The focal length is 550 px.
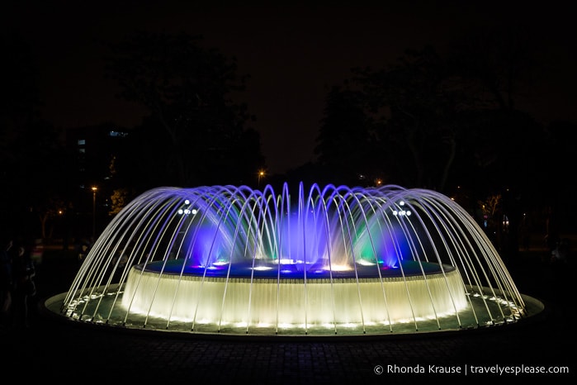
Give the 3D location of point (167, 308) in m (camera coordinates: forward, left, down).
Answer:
(15.31, 3.37, 3.24)

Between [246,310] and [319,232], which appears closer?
[246,310]

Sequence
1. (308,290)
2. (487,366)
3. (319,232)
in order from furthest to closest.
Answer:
(319,232) > (308,290) > (487,366)

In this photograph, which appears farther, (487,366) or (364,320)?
(364,320)

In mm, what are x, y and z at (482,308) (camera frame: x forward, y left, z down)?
(17172, -6085, 3638)

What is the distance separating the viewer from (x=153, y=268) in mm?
17031

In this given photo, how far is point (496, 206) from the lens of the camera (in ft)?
204

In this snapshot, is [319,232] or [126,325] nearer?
[126,325]

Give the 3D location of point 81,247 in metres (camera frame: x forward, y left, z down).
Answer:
(33.03, 12.50, 3.31)

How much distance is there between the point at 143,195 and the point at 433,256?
24.1m

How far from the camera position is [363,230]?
31859 mm

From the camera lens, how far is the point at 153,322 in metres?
14.7

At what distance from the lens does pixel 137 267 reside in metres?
17.7

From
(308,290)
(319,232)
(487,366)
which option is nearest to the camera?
(487,366)

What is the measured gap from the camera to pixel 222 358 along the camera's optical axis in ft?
35.1

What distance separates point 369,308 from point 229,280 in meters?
3.76

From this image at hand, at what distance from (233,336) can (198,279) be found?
123 inches

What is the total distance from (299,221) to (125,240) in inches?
1337

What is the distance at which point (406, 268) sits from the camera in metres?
17.4

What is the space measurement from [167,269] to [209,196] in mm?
6265

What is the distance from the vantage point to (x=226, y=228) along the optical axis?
31.5 metres

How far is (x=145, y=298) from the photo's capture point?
16.1 meters

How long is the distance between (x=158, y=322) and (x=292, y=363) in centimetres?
561
